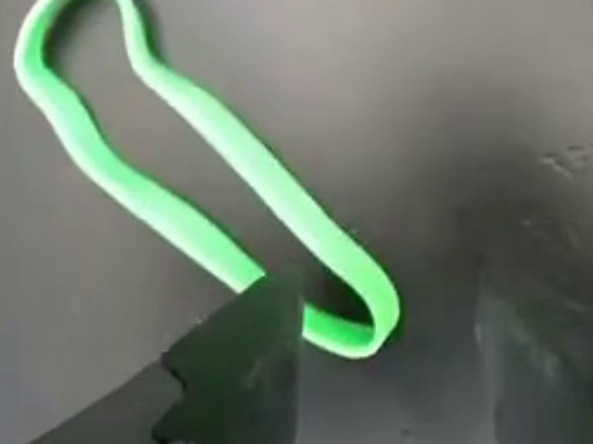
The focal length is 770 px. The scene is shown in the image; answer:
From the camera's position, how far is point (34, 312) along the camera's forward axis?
0.441 ft

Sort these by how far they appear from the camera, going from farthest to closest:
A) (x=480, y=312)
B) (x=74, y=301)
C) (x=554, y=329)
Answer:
(x=74, y=301) → (x=480, y=312) → (x=554, y=329)

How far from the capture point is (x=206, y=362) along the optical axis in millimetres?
73

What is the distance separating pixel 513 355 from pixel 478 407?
3.1 centimetres

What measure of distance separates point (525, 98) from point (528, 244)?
0.074 ft

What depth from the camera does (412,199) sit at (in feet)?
0.392

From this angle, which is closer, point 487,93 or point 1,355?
point 487,93

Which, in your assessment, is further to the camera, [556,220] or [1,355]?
[1,355]

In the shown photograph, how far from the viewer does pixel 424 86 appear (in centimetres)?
11.7

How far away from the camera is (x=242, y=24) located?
0.401 feet

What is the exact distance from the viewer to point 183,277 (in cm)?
12.8

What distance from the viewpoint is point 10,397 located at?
137 mm

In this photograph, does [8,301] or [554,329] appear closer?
[554,329]

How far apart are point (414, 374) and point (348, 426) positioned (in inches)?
0.54

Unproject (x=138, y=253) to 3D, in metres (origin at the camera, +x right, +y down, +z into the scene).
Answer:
(-0.026, 0.005, 0.129)

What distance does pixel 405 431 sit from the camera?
0.404ft

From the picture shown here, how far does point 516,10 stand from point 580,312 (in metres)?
0.051

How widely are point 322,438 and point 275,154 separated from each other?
4.6 cm

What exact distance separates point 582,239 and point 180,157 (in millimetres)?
65

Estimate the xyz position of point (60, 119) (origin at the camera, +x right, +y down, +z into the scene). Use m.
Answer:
(-0.039, -0.017, 0.126)

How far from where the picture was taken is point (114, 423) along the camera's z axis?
0.206ft

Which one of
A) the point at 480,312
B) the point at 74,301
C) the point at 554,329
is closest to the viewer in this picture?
the point at 554,329

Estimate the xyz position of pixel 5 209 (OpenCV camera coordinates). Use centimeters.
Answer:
(-5.0, -0.2, 13.4)
